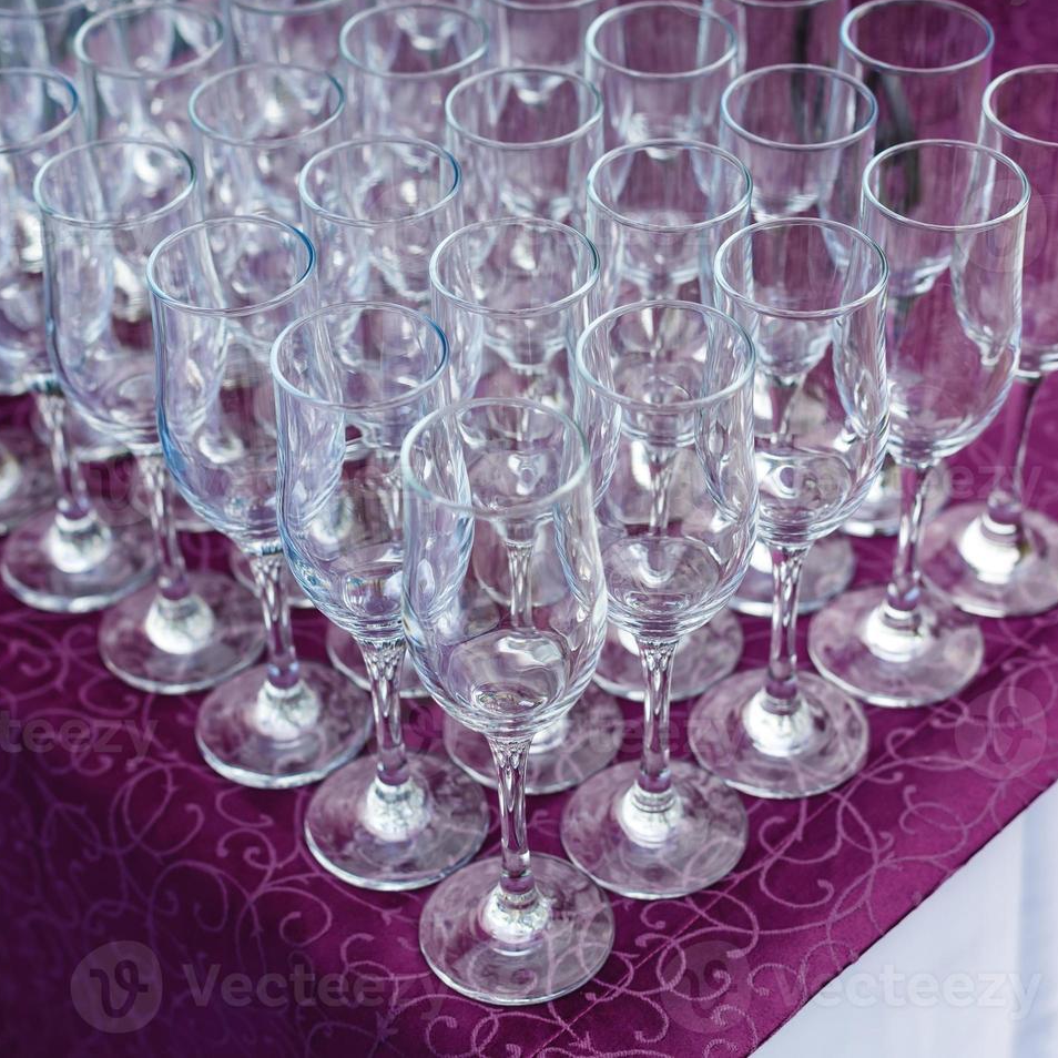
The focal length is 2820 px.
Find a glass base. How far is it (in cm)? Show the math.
Pixel: (515, 935)
Opposite edges: (419, 938), (612, 929)
Apparent size = sqrt((612 - 419)**2 + (938 - 929)**2) = 193 px
Actual size ~ 6.5 cm
Distance = focal length * actual size / apparent size = 2820 * 6.5 / 193 = 95.0 cm
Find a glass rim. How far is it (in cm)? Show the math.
Pixel: (511, 509)
Opposite edges: (398, 454), (589, 464)
Apparent size = sqrt((589 - 398)**2 + (464 - 454)**2) = 191 px
Actual size ~ 5.6 cm
Distance = focal length * actual size / apparent size = 2820 * 5.6 / 191 = 82.7 cm
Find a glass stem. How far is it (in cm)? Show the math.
Pixel: (512, 825)
Opposite edges: (508, 741), (518, 908)
Apparent size = sqrt((518 - 508)**2 + (908 - 741)**2) = 167 px
Actual size ~ 5.6 cm
Distance = focal length * actual size / apparent size = 2820 * 5.6 / 167 = 94.6 cm
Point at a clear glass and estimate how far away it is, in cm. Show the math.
Pixel: (505, 672)
Opposite edges: (495, 398), (519, 999)
Apparent size = sqrt((519 - 495)**2 + (999 - 398)**2) = 601 px
Actual size ~ 18.5 cm
Distance = focal length * actual size / apparent size = 2820 * 18.5 / 601 = 86.8 cm
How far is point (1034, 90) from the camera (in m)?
1.049
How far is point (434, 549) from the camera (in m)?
0.841
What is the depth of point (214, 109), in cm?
106.1
